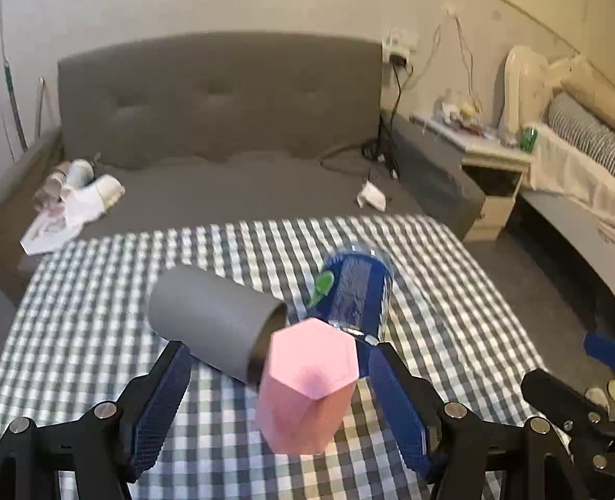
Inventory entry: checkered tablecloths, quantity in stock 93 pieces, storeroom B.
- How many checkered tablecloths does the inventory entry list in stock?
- 93 pieces
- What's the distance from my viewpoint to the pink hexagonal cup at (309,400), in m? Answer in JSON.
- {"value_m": 0.145}
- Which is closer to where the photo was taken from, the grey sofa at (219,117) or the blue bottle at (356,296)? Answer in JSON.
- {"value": "blue bottle"}
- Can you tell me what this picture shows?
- Your gripper is positioned around a pink object on a checkered surface, with a grey cylinder and a blue cylindrical object nearby and a grey sofa behind.
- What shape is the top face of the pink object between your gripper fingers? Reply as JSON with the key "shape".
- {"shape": "hexagon"}
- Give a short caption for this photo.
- Gripper around a pink object
